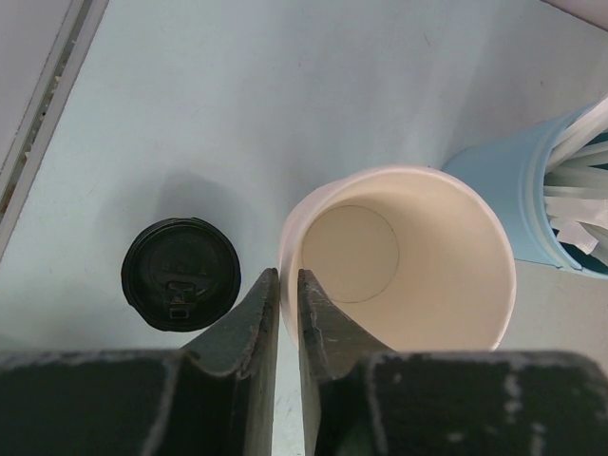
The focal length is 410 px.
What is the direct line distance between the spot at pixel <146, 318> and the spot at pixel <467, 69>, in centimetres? 36.6 centimetres
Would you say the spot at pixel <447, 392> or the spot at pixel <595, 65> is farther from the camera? the spot at pixel <595, 65>
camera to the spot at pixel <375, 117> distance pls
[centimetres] 38.3 centimetres
